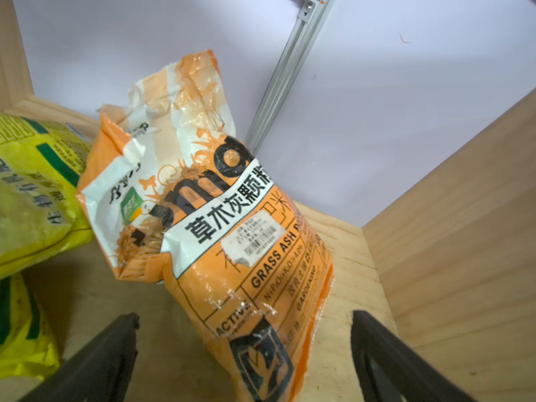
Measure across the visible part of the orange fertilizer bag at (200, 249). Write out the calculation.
Real size ≈ 9.7 cm
Endpoints: (148, 281), (288, 198)
Size in pixels = √((288 - 148)² + (281 - 198)²) = 163 px
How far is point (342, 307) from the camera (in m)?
0.20
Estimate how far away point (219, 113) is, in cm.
16.4
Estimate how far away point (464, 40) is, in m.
0.24
